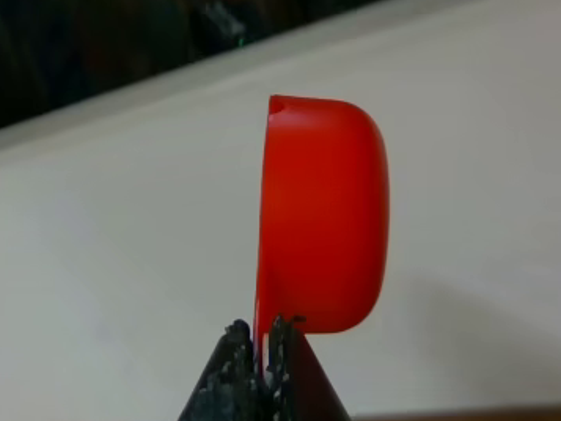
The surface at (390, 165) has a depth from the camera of 43.1 cm.
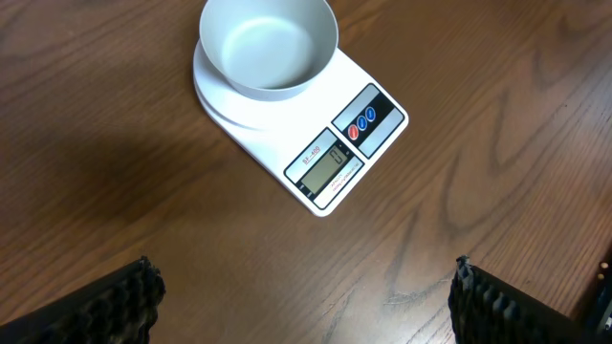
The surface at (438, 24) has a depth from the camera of 40.0 cm.
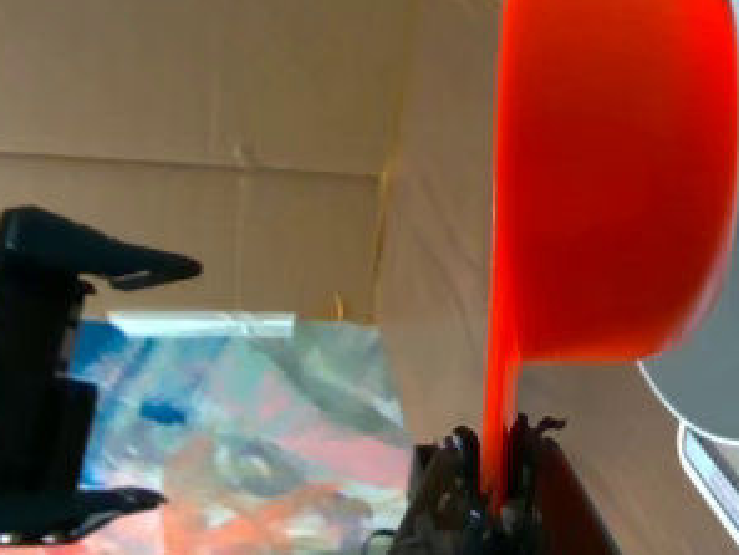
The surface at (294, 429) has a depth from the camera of 122.1 cm.
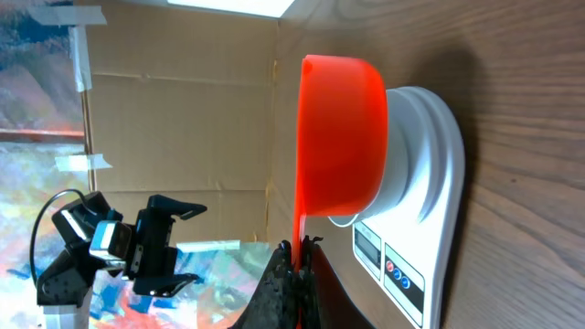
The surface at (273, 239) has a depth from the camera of 102.1 cm.
